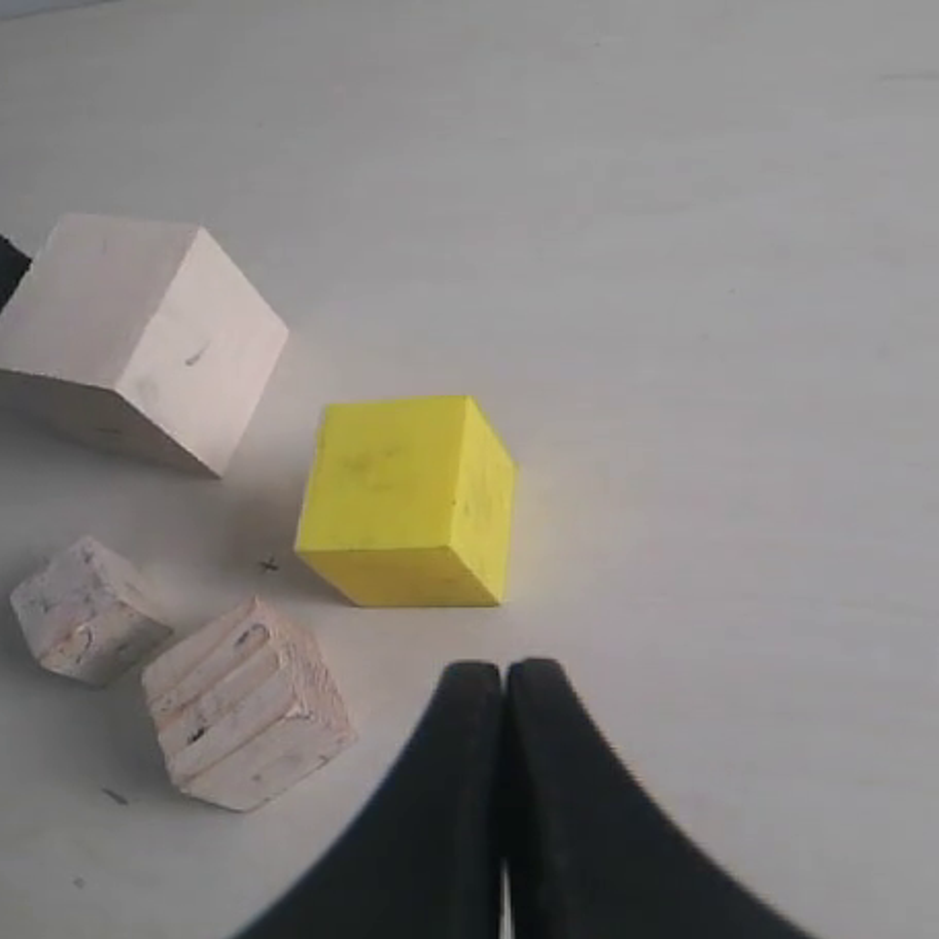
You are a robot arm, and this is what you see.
(1) How deep is the smallest cube @ column 89, row 618 relative to the fingertips, in the gripper's pointing direction? Answer in millimeters.
Solution: Approx. 248 mm
(2) Along the gripper's forward direction, how far do the fingertips have left to the yellow cube @ column 404, row 526? Answer in millimeters.
Solution: Approx. 213 mm
(3) Which direction and how far sideways to align the fingertips with the yellow cube @ column 404, row 526? Answer in millimeters.
Solution: Left: 28 mm
(4) how far r the fingers from the base cube @ column 134, row 338
Answer in millimeters.
Solution: Approx. 307 mm
(5) In which lateral direction, left or right, does the smallest cube @ column 89, row 618 sit relative to the gripper?
Solution: Left
